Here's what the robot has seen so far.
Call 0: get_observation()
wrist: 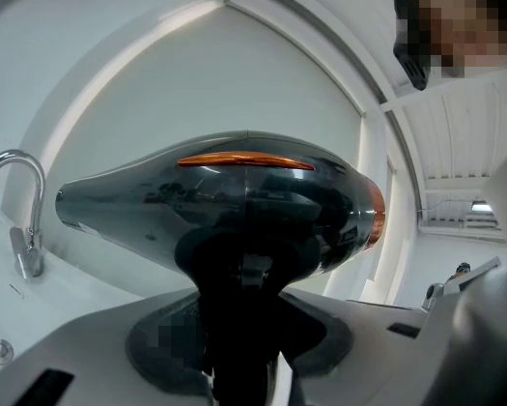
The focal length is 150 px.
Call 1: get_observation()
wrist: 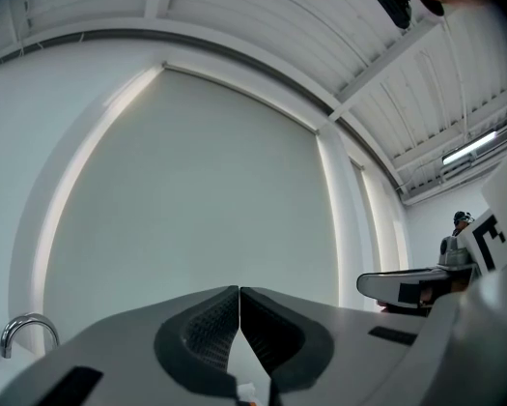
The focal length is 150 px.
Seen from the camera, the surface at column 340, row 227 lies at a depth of 101 cm.
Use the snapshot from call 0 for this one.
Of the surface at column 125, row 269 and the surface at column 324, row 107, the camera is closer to the surface at column 125, row 269.
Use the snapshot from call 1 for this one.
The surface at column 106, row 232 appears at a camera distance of 35 cm.
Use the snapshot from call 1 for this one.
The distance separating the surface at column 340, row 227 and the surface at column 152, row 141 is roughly 128 cm.
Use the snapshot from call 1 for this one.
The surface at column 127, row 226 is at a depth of 40 cm.
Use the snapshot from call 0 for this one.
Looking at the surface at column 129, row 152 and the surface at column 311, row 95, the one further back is the surface at column 311, row 95.
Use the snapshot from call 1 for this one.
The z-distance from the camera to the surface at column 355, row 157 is 172 cm.
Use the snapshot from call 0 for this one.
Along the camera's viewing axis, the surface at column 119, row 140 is 36 cm out.
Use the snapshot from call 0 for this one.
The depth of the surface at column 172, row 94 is 44 cm.
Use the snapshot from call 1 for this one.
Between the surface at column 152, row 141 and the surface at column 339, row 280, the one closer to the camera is the surface at column 152, row 141.
